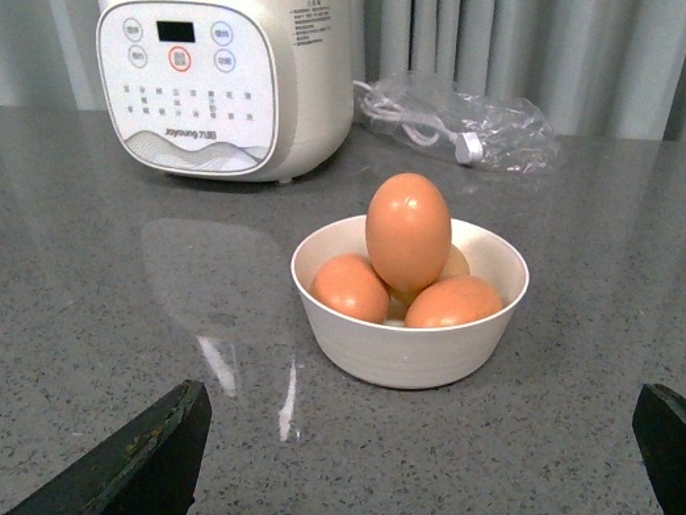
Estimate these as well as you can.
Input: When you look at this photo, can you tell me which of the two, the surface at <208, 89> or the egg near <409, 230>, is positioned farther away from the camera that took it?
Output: It would be the surface at <208, 89>.
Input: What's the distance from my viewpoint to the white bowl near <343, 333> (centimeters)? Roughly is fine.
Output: That's 23cm.
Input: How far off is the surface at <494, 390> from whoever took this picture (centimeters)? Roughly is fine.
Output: Around 25cm.
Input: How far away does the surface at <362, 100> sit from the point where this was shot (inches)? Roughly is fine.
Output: The depth is 26in.
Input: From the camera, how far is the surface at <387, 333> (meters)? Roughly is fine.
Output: I'd say 0.22m.
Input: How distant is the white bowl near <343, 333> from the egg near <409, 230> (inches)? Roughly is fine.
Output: Roughly 2in.
